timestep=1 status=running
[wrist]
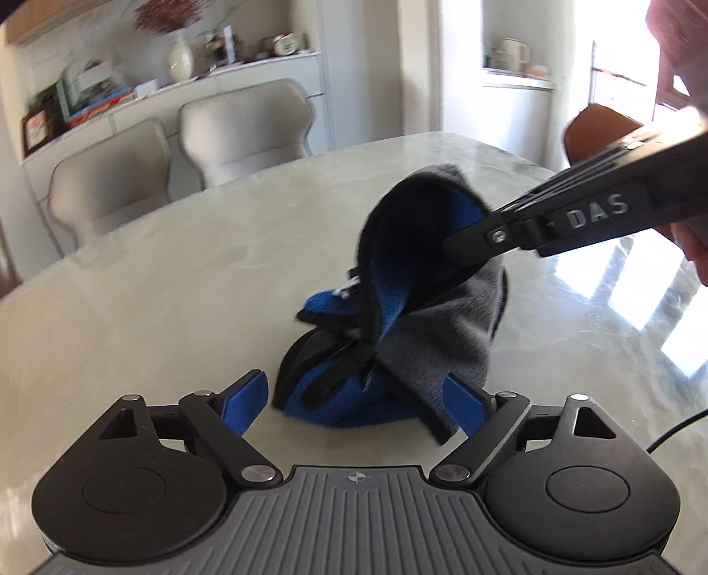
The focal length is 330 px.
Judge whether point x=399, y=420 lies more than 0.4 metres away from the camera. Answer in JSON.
{"answer": false}
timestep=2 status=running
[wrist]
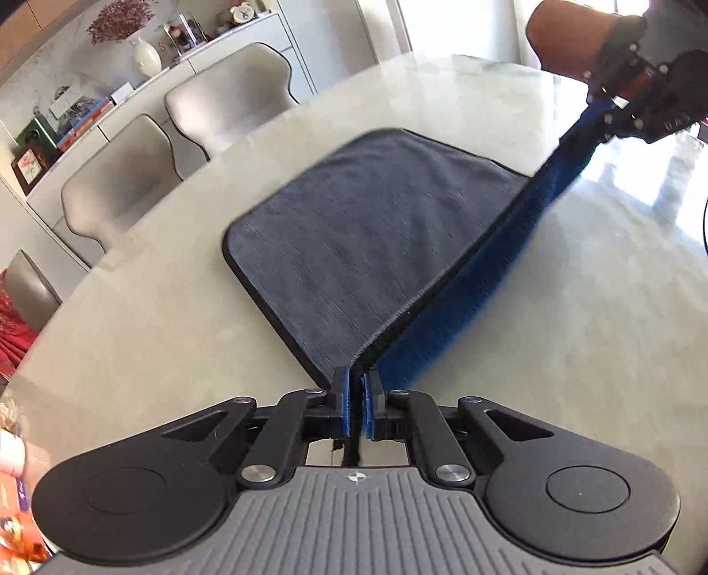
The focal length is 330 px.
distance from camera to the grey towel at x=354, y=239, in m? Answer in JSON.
{"answer_m": 0.307}
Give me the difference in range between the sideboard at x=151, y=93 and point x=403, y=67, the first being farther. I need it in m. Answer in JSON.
{"answer_m": 0.277}
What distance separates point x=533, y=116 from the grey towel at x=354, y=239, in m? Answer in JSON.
{"answer_m": 0.329}
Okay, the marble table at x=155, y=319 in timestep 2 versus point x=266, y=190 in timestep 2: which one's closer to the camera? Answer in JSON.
{"answer": "marble table at x=155, y=319 in timestep 2"}
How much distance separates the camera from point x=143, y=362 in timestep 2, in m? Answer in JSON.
{"answer_m": 0.313}
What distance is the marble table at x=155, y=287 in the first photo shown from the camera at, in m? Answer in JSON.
{"answer_m": 0.322}
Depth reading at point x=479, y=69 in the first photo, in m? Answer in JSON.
{"answer_m": 1.119}
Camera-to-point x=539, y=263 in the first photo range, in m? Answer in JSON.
{"answer_m": 0.305}
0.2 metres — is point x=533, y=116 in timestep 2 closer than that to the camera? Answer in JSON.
{"answer": false}
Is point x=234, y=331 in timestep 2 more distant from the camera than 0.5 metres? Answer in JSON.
{"answer": false}
